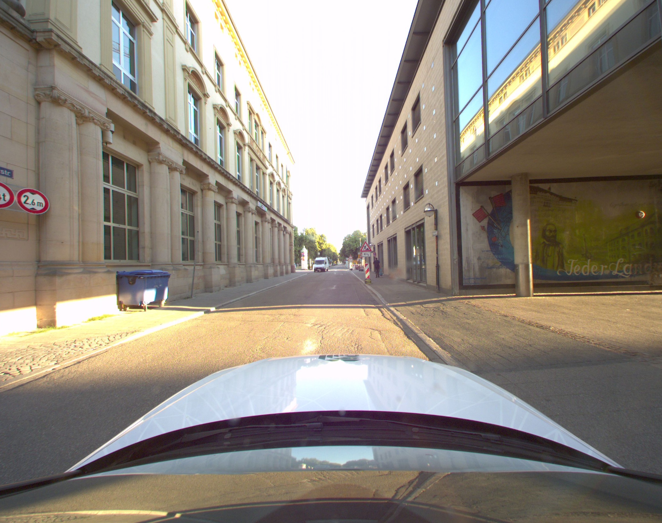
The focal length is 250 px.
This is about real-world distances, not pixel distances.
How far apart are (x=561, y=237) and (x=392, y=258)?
11780 mm

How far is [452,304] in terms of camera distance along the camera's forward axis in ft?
25.3

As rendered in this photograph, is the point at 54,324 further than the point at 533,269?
No

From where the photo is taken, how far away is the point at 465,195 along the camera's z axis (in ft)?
30.4

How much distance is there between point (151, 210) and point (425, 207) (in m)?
11.9

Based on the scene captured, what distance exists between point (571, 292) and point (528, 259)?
244 cm

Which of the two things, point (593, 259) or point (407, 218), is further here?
point (407, 218)

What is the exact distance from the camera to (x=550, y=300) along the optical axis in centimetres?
762

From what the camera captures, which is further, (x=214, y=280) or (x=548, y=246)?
(x=214, y=280)

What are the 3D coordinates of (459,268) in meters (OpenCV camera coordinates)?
(4.61, 0.30, 9.24)

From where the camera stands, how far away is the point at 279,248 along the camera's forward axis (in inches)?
1205

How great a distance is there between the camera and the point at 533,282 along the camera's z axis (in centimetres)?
921

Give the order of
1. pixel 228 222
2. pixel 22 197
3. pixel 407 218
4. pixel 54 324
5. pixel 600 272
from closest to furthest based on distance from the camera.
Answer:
1. pixel 22 197
2. pixel 54 324
3. pixel 600 272
4. pixel 407 218
5. pixel 228 222

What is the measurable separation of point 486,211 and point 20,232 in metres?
13.6

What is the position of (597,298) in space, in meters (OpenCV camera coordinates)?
(8.22, 1.18, 7.78)

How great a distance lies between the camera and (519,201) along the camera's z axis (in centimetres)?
854

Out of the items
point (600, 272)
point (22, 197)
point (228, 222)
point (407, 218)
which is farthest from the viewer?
point (228, 222)

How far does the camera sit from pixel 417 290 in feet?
37.2

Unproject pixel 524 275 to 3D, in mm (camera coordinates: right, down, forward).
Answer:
(6402, 532, 8410)

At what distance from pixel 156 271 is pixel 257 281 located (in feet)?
39.8

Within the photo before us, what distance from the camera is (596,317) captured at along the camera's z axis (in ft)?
17.8

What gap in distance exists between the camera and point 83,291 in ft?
22.1

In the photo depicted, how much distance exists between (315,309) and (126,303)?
246 inches
